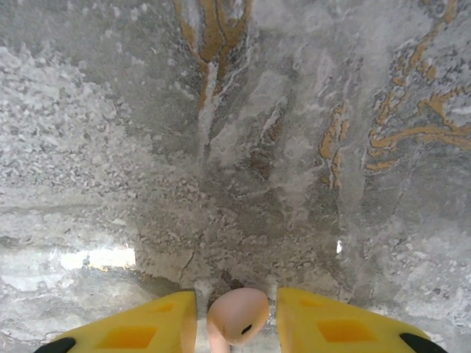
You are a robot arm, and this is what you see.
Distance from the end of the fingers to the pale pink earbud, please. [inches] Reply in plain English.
It measures 0.3 inches.
